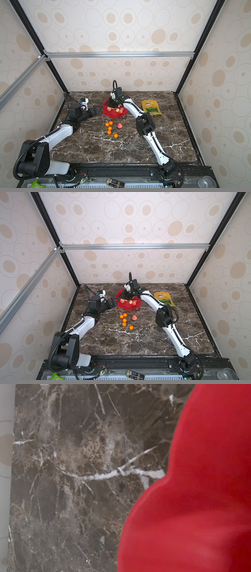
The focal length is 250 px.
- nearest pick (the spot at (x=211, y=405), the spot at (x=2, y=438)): the spot at (x=211, y=405)
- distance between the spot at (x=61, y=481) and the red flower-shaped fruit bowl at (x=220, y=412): 23.7 cm
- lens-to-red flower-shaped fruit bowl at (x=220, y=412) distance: 11.2 cm
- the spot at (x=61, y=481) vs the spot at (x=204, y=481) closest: the spot at (x=204, y=481)
